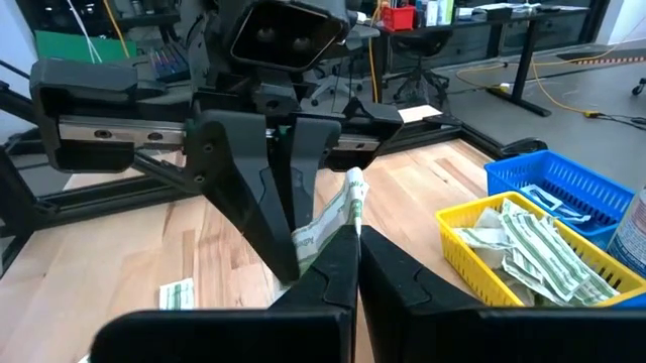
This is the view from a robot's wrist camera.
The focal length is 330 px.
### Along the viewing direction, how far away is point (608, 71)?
Roughly 3.63 metres.

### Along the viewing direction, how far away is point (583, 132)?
Roughly 2.54 metres.

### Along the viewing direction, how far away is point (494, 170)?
Roughly 0.44 metres.

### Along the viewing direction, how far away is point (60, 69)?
Roughly 0.12 metres.

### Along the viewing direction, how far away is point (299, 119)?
Roughly 0.16 metres.

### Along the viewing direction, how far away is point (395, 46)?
Roughly 3.28 metres.

